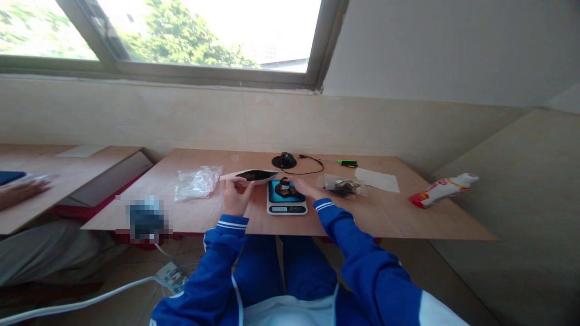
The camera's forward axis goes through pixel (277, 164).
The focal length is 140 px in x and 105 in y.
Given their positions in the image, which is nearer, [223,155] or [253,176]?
[253,176]

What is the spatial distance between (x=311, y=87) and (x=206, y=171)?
60.6 cm

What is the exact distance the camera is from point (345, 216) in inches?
14.12

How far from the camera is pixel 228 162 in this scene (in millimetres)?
695

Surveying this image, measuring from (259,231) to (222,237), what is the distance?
0.168 meters

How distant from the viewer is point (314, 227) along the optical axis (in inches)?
17.39

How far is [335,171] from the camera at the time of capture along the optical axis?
0.670 meters

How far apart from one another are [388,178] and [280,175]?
492mm

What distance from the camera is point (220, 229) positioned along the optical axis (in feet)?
1.025

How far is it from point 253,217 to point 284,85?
0.632 metres

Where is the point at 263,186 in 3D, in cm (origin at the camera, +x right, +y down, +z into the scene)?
(-5.3, 11.6, 56.5)

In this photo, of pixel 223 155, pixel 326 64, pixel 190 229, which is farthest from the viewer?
pixel 223 155

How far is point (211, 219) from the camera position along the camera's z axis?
0.452 metres

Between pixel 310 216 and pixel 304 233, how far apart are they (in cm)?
6.6

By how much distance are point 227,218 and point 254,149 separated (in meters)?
0.516

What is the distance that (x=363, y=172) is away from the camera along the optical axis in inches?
26.75

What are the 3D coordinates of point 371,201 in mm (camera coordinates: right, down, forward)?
(352, 186, 539)

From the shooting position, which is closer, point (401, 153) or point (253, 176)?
point (253, 176)

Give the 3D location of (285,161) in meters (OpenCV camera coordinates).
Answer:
(0.041, -0.017, 0.699)

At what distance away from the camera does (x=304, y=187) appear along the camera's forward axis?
1.502 ft

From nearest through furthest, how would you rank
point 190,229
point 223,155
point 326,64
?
point 190,229 < point 326,64 < point 223,155

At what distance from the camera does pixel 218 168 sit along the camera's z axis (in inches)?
25.38
